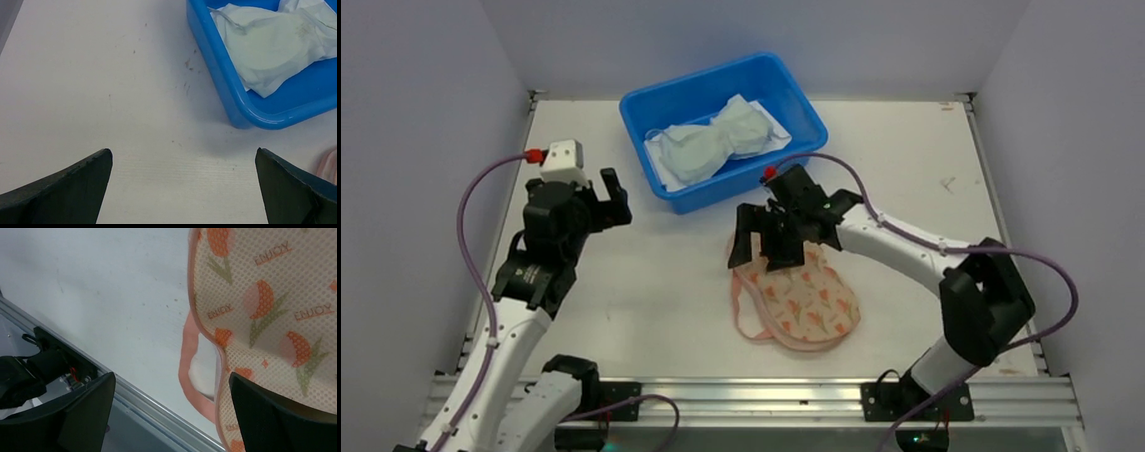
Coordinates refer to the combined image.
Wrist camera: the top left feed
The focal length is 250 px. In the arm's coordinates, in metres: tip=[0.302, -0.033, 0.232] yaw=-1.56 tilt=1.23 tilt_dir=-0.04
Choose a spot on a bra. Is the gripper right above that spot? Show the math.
Bra: pixel (278, 41)
Spot straight below the gripper: (172, 185)
Error right in the picture ≈ 0.164 m
Error up in the picture ≈ 0.227 m
Picture right, in the arm's axes = (cos(yaw), sin(yaw)) = (cos(-1.56), sin(-1.56)) = (0.011, -1.000)
Picture up, in the arm's axes = (-sin(yaw), cos(yaw)) = (1.000, 0.011)
Move = error right · picture right + error up · picture up = 0.164 · (0.011, -1.000) + 0.227 · (1.000, 0.011) = (0.229, -0.162) m
New position = tip + move = (0.302, -0.033) + (0.229, -0.162) = (0.531, -0.195) m
Length of the move = √(0.229² + (-0.162)²) = 0.281 m
Lined up (within 0.02 m)? 0.281 ≥ 0.02, so no
